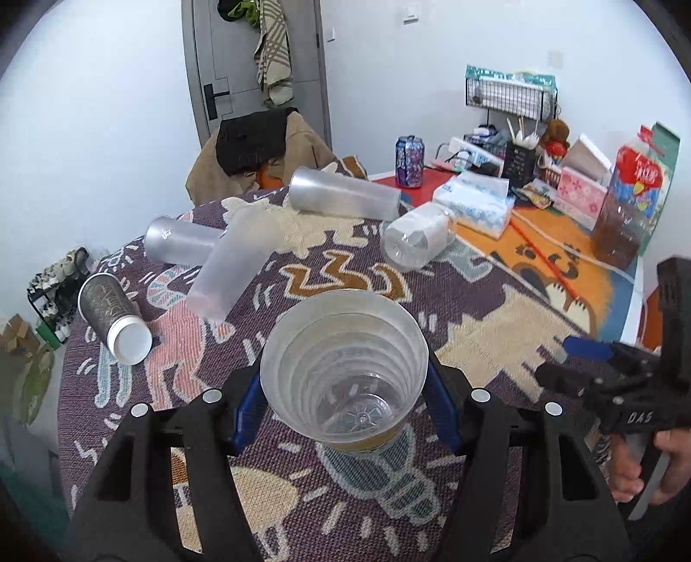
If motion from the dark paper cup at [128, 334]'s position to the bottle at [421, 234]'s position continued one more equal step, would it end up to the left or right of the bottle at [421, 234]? right
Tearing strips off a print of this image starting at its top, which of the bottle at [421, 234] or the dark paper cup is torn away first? the bottle
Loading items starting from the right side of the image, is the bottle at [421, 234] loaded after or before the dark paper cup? before
